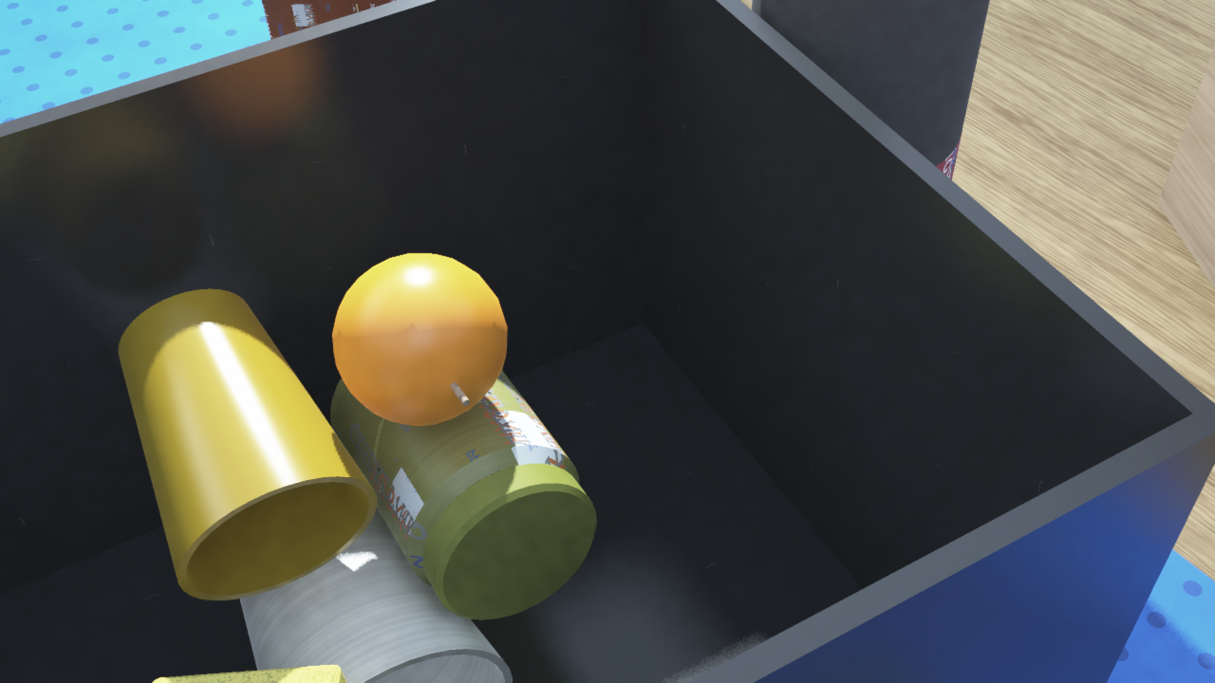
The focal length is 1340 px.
Tell me if the cup at 236,450 is beyond 190 mm from the camera.
1. No
2. Yes

2

What is the distance between the camera and the spot at pixel 746,641?
1. 554 mm
2. 251 mm
3. 824 mm
4. 373 mm

1

Which is nearer to the camera, would you say: the spot at pixel 558,279 or the jar at 475,500?
1. the jar at 475,500
2. the spot at pixel 558,279

1

